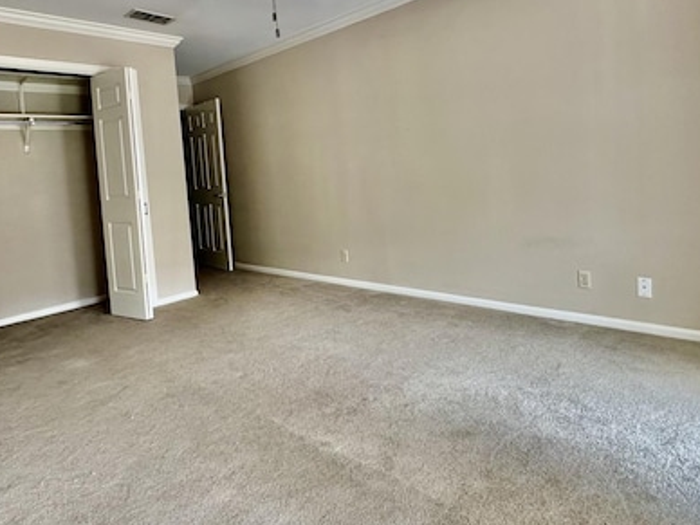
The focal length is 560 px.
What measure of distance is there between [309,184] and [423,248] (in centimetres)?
158

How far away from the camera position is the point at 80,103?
5.29 m

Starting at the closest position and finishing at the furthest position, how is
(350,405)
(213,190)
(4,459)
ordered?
(4,459) < (350,405) < (213,190)

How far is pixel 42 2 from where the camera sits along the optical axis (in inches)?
160

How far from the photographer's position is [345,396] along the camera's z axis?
2868 mm

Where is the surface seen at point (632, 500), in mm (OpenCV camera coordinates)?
(929, 789, 1870)

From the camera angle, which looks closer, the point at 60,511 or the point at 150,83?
the point at 60,511

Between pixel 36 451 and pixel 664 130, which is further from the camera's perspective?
pixel 664 130

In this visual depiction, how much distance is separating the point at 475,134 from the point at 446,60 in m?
0.64

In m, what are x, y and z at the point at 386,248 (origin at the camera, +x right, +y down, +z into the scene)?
(0.33, -0.13, 5.23)

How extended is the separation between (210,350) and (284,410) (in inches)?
47.6

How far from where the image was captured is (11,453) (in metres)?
2.32

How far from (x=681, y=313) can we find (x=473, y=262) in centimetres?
150

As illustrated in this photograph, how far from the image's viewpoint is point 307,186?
591 cm

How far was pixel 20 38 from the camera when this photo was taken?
4.29 m

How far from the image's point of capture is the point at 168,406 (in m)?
2.79

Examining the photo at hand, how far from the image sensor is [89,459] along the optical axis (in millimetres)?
2251

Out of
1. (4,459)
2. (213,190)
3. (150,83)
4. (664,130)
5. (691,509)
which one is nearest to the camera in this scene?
(691,509)

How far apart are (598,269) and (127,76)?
3.83 meters

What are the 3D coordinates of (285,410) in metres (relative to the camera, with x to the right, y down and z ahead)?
(-0.32, 0.72, 2.70)

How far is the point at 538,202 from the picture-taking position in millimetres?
4129

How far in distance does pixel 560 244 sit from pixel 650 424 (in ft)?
5.98

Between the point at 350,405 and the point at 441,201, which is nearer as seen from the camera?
the point at 350,405
